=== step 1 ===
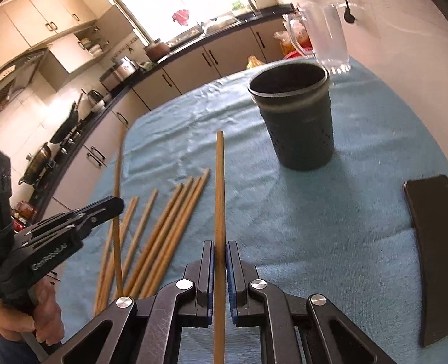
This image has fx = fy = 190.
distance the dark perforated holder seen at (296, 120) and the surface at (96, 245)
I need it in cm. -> about 37.3 centimeters
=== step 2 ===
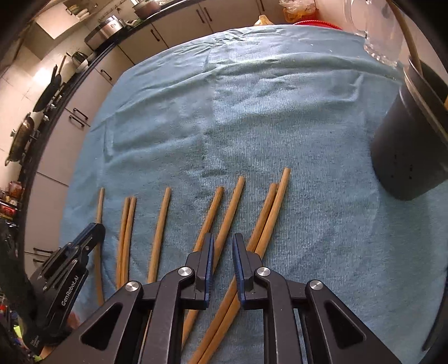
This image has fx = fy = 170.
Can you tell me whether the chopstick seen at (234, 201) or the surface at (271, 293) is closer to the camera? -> the surface at (271, 293)
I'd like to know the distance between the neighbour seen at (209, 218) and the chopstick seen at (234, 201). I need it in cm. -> about 2.4 centimeters
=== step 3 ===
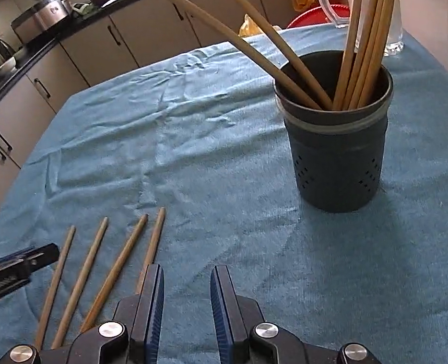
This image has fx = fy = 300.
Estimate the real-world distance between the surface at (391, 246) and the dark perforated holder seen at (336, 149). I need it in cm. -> about 8.9 centimeters
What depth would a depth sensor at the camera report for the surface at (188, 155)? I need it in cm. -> about 32.1 centimeters
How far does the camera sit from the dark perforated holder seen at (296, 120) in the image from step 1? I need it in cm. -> about 15.7 centimeters
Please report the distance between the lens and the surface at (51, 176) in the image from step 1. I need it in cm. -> about 83.5 centimeters
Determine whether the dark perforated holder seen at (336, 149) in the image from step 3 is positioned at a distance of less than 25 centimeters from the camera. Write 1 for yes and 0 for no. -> 1
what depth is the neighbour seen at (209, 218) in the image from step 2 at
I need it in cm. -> about 13.6 centimeters
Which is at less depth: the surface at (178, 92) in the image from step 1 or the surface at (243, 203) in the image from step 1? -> the surface at (243, 203) in the image from step 1
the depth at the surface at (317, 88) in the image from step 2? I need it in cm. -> about 14.5 centimeters
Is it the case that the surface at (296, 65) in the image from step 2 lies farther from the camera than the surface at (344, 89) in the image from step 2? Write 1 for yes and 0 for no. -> 1
